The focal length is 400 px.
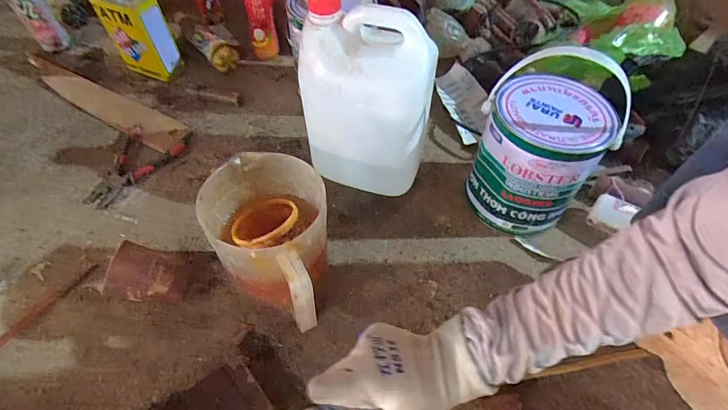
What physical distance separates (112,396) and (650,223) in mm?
615

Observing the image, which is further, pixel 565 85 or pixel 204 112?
pixel 204 112

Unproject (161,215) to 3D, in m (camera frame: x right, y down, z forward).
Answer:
(-0.343, 0.018, 0.680)

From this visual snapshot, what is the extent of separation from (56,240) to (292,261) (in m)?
0.482

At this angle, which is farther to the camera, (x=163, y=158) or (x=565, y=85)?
(x=163, y=158)

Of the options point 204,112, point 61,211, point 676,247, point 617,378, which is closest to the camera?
point 676,247

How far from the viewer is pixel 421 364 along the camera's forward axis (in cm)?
32.4

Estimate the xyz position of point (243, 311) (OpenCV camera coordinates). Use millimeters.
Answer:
(-170, 151, 568)

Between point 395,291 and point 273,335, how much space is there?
0.183m

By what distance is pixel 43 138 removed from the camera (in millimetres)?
770

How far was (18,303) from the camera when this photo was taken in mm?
572

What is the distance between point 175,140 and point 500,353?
0.693 metres

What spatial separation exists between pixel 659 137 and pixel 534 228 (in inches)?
11.85

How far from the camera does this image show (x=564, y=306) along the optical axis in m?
0.321

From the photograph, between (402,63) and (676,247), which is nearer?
(676,247)

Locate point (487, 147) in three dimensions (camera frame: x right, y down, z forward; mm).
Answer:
(177, -83, 576)

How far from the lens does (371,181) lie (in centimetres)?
65.6

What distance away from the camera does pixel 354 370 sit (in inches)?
12.40

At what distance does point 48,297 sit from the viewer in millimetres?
581

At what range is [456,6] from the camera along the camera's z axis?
3.313ft

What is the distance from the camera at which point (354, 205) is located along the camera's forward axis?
0.687 metres

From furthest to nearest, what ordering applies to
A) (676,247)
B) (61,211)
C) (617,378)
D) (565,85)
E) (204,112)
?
(204,112) > (61,211) > (565,85) > (617,378) > (676,247)

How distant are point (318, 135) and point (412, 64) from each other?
0.565ft
